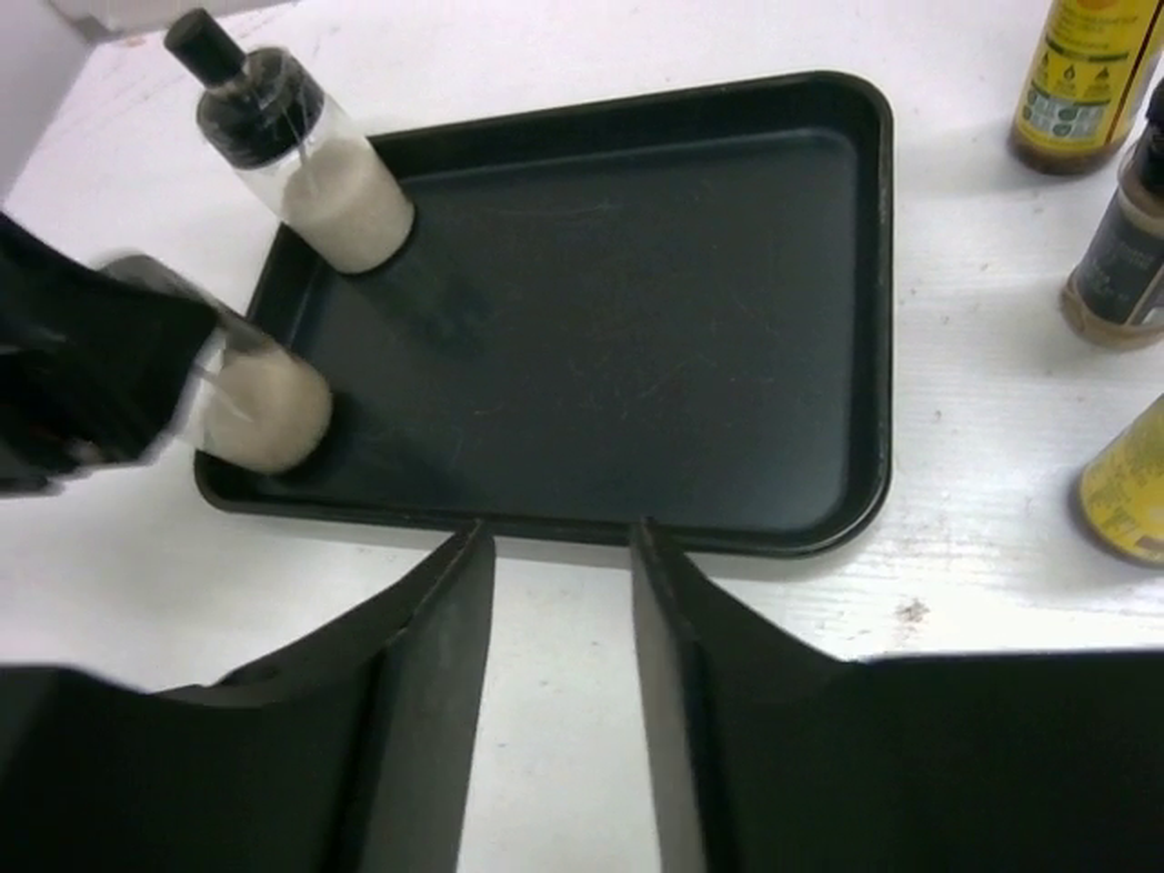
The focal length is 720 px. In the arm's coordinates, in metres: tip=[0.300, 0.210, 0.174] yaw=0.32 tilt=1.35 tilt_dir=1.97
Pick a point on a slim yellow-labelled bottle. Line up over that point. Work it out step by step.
Slim yellow-labelled bottle: pixel (1097, 53)
Going straight down, the gripper lands at: (703, 659)
Offset right in the picture ≈ 0.174 m
Offset up in the picture ≈ 0.190 m
Picture right, in the arm's axes = (cos(yaw), sin(yaw)) = (cos(0.32), sin(0.32)) = (0.949, 0.315)
Picture up, in the arm's axes = (-sin(yaw), cos(yaw)) = (-0.315, 0.949)
Move = offset right × picture right + offset up × picture up = 0.174 × (0.949, 0.315) + 0.190 × (-0.315, 0.949) = (0.105, 0.235) m
New position = tip + move = (0.300, 0.210) + (0.105, 0.235) = (0.405, 0.445) m
Distance to move = √(0.105² + 0.235²) = 0.257 m
Lined up before moving (within 0.02 m)? 0.257 ≥ 0.02, so no
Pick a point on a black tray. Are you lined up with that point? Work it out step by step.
Black tray: pixel (624, 326)
Going straight down, the gripper lands at: (703, 659)
Offset right in the picture ≈ -0.023 m
Offset up in the picture ≈ 0.158 m
Picture right, in the arm's axes = (cos(yaw), sin(yaw)) = (cos(0.32), sin(0.32)) = (0.949, 0.315)
Picture up, in the arm's axes = (-sin(yaw), cos(yaw)) = (-0.315, 0.949)
Move = offset right × picture right + offset up × picture up = -0.023 × (0.949, 0.315) + 0.158 × (-0.315, 0.949) = (-0.072, 0.143) m
New position = tip + move = (0.300, 0.210) + (-0.072, 0.143) = (0.228, 0.353) m
Distance to move = √((-0.072)² + 0.143²) = 0.160 m
Lined up (within 0.02 m)? 0.160 ≥ 0.02, so no
